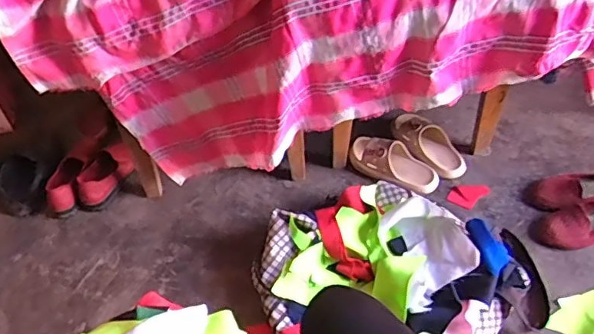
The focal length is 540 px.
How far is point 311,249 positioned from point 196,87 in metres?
0.391

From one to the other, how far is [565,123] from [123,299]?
1.117 meters

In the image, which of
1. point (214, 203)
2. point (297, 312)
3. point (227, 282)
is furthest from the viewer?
point (214, 203)

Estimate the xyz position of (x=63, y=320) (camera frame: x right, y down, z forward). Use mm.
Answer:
(-462, 304, 1075)

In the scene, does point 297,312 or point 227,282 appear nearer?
point 297,312

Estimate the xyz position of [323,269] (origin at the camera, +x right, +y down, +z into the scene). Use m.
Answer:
(0.051, 0.200, 1.066)

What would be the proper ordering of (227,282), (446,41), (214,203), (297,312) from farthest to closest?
(214,203), (227,282), (297,312), (446,41)

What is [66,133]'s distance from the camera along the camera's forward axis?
1447 millimetres

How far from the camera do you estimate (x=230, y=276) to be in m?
1.143

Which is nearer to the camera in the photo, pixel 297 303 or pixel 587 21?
pixel 587 21

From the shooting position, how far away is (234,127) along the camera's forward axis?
42.83 inches

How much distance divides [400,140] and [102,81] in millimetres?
682

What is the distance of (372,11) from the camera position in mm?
864

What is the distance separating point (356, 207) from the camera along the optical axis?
1140 mm

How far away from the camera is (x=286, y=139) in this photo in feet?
3.488

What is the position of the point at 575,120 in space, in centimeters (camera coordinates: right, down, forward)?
(69.5, -11.7, 135.9)

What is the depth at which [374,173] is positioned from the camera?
125.8 cm

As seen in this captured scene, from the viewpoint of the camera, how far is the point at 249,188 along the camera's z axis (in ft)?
4.206

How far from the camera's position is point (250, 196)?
1.270 metres

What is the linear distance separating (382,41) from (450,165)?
0.468 metres

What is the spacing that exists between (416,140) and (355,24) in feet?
1.616

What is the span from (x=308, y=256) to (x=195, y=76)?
0.412 meters
